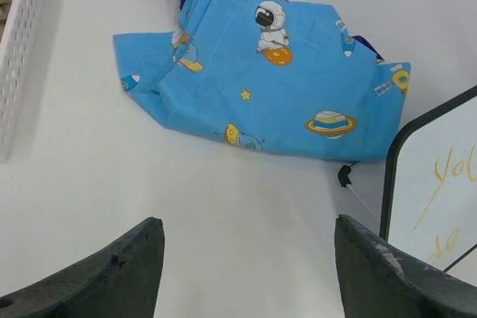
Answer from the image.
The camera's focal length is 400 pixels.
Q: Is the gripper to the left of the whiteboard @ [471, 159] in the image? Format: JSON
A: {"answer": true}
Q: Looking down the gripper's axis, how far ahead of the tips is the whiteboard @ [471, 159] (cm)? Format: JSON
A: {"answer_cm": 13.2}
